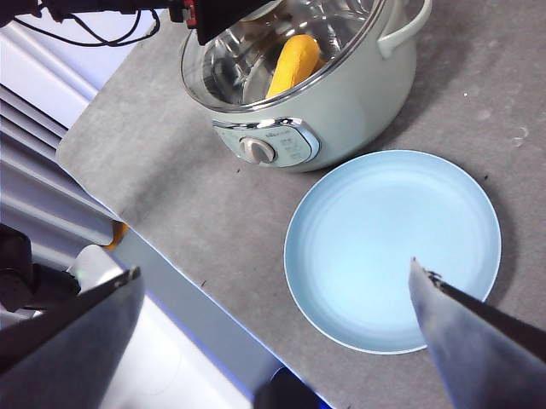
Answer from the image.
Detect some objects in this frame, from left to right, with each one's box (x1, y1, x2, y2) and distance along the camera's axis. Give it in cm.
1. white electric cooking pot: [182, 0, 432, 171]; 33.9 cm
2. yellow corn cob: [266, 34, 320, 98]; 44.2 cm
3. light blue plate: [285, 151, 501, 354]; 39.6 cm

